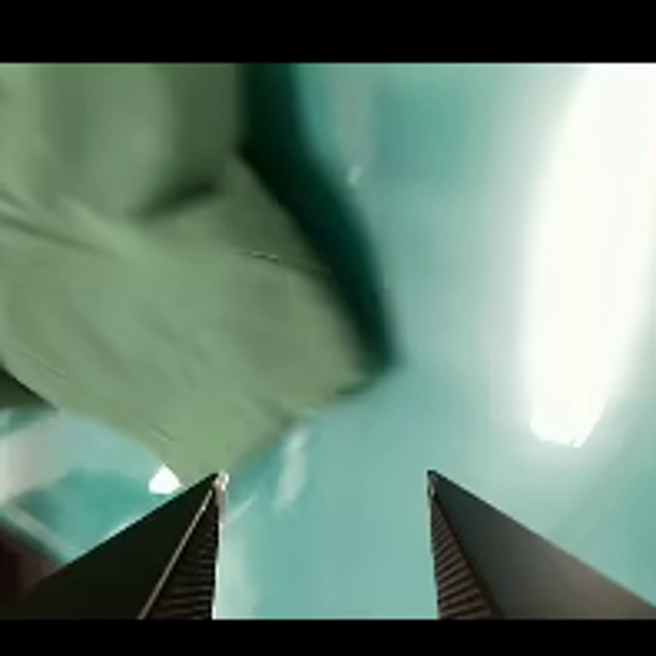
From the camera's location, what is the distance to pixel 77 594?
4.17 inches

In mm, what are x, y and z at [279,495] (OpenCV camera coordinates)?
(-26, 91, 409)

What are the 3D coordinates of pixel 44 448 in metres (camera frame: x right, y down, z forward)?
(-0.223, 0.095, 0.582)

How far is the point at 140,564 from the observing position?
4.60 inches

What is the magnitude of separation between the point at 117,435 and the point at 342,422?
0.703 ft

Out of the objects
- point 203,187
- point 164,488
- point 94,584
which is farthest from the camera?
point 164,488

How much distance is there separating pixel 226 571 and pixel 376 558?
0.420 ft

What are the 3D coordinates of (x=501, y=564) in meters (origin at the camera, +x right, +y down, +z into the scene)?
(0.029, 0.039, 0.125)

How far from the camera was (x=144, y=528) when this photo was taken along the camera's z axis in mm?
131

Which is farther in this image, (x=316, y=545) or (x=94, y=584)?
(x=316, y=545)

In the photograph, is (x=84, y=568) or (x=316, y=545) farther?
(x=316, y=545)

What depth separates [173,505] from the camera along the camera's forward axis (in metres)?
0.144

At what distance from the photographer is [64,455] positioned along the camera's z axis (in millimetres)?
566

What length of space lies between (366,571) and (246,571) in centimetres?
9.7

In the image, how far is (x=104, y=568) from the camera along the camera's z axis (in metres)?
0.115

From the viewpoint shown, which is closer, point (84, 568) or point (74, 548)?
point (84, 568)

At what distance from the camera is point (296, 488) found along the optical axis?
39.9 centimetres

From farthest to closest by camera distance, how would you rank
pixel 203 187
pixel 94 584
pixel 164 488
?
pixel 164 488 > pixel 203 187 > pixel 94 584

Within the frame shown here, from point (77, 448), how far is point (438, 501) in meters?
0.449

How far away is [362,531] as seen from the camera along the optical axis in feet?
1.240

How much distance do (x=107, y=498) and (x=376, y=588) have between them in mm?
247

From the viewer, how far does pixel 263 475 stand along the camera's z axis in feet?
1.353

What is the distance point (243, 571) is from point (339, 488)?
0.374 ft
